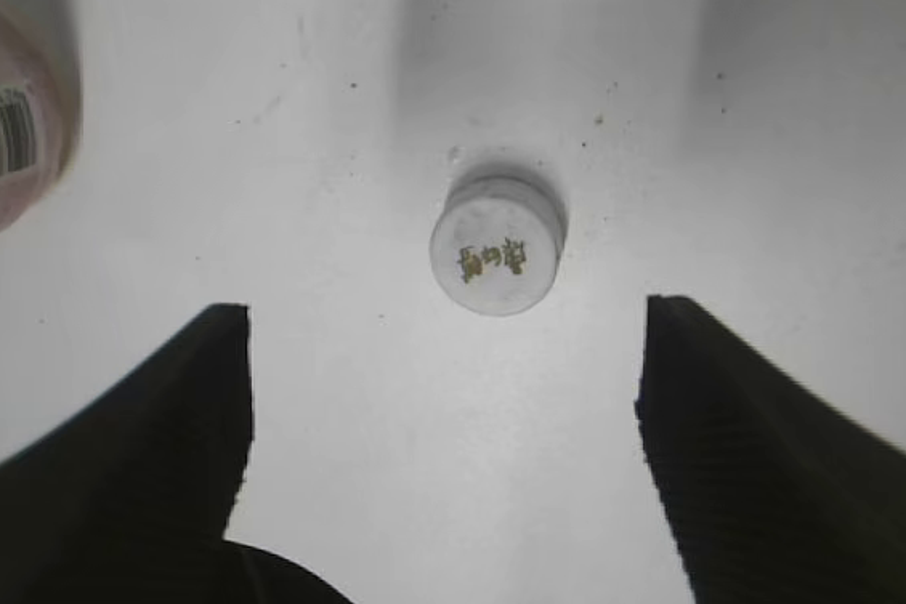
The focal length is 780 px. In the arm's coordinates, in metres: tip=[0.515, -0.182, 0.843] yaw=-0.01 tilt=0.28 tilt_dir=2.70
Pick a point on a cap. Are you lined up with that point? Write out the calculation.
Cap: pixel (496, 252)
Where the gripper would land: (507, 237)
Error right in the image ≈ -0.002 m
Error up in the image ≈ -0.004 m
Image right, in the arm's axes = (cos(yaw), sin(yaw)) = (cos(-0.01), sin(-0.01)) = (1.000, -0.010)
Image up, in the arm's axes = (-sin(yaw), cos(yaw)) = (0.010, 1.000)
Move = error right · image right + error up · image up = -0.002 · (1.000, -0.010) + (-0.004) · (0.010, 1.000) = (-0.002, -0.004) m
Target = tip + move = (0.515, -0.182) + (-0.002, -0.004) = (0.513, -0.186) m
Length of the move = √((-0.002)² + (-0.004)²) = 0.004 m
Lined up (within 0.02 m)? 0.004 < 0.02, so yes
